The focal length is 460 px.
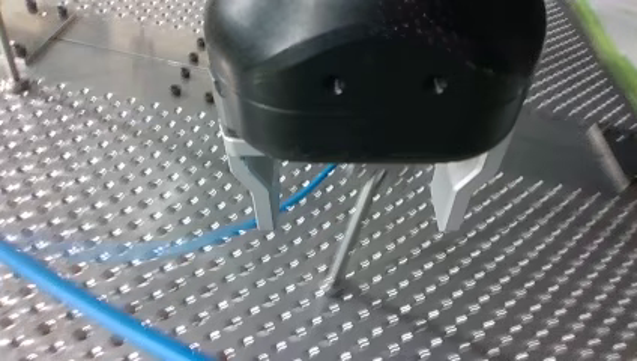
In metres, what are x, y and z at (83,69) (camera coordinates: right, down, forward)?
(-0.217, -0.109, 0.417)

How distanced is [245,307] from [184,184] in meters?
0.113

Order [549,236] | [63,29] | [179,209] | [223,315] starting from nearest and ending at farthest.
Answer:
[223,315] → [179,209] → [549,236] → [63,29]

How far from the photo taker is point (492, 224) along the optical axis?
0.385 meters

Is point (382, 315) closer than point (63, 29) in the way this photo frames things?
Yes

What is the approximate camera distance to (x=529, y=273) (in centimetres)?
35.6

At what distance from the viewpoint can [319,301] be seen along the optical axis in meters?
0.302

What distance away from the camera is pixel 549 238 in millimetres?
390

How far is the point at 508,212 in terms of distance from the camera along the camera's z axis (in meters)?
0.399

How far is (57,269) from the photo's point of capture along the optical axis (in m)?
0.280

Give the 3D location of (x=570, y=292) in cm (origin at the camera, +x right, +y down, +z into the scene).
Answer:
(18.9, 7.8, 35.1)

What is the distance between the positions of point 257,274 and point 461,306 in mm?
144

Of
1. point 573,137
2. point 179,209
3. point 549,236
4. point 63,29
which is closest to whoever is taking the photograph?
point 179,209

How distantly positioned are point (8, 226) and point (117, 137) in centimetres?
10.6

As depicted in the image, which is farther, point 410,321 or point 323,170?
point 323,170

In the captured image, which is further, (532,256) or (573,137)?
(573,137)

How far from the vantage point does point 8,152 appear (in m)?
0.334

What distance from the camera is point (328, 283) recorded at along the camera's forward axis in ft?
0.998

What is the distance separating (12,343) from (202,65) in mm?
301

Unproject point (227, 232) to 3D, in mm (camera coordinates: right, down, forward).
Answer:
(-67, 30, 325)

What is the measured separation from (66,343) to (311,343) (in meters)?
0.137

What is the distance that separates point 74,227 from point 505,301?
303 mm

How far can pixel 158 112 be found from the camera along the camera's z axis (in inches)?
15.67
